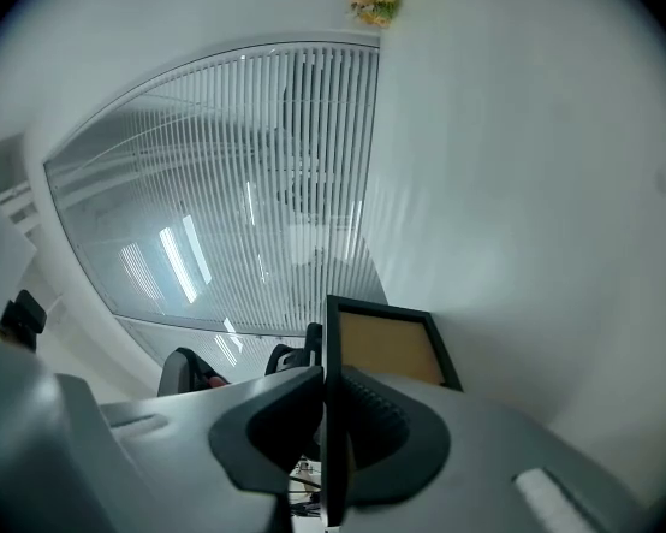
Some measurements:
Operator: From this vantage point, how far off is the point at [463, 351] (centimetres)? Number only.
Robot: 11.8
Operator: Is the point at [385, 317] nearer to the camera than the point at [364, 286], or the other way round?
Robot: point at [385, 317]
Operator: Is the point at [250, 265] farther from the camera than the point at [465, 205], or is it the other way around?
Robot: point at [250, 265]
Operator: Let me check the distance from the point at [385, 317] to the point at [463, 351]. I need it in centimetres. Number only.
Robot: 7.2
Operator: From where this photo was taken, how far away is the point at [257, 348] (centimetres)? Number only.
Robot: 96.7
